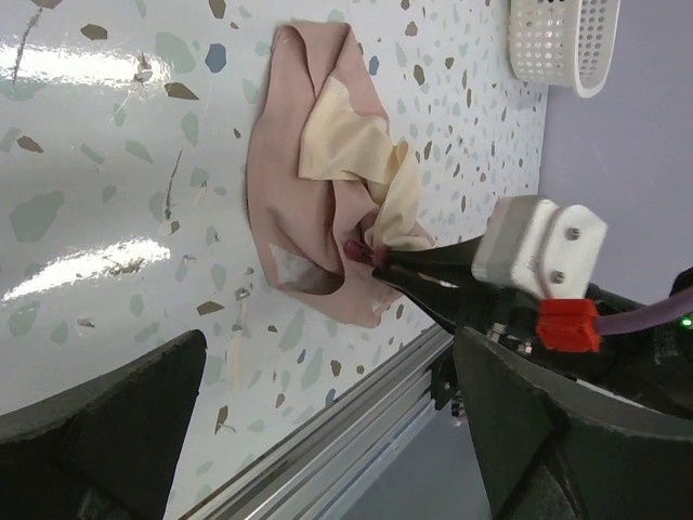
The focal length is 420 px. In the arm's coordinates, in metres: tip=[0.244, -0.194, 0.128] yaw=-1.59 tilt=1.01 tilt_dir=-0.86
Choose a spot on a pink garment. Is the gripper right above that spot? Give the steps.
Pink garment: pixel (304, 221)
Where the gripper would land: (160, 273)
Error right in the picture: about 0.102 m
Error up in the picture: about 0.018 m
Picture right, in the arm's axes = (cos(yaw), sin(yaw)) = (cos(-1.59), sin(-1.59)) = (-0.019, -1.000)
Picture up, in the arm's axes = (-sin(yaw), cos(yaw)) = (1.000, -0.019)
Move = error right * picture right + error up * picture up = 0.102 * (-0.019, -1.000) + 0.018 * (1.000, -0.019) = (0.016, -0.102) m
Target = tip + move = (0.244, -0.194) + (0.016, -0.102) = (0.260, -0.296) m
Distance to move = sqrt(0.016^2 + (-0.102)^2) = 0.103 m
Lined up (within 0.02 m)? 0.103 >= 0.02, so no
